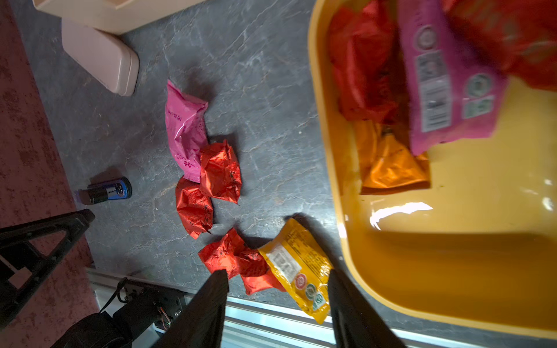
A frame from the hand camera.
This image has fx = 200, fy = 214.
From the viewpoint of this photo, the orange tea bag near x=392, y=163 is one hundred sixty-two millimetres away.
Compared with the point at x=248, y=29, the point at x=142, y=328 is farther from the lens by one hundred forty-three millimetres.
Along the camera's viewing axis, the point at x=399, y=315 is two hundred seventeen millimetres out.
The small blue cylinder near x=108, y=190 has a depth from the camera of three hundred sixty-seven millimetres.
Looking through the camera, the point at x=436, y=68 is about one hundred twenty-nine millimetres away.
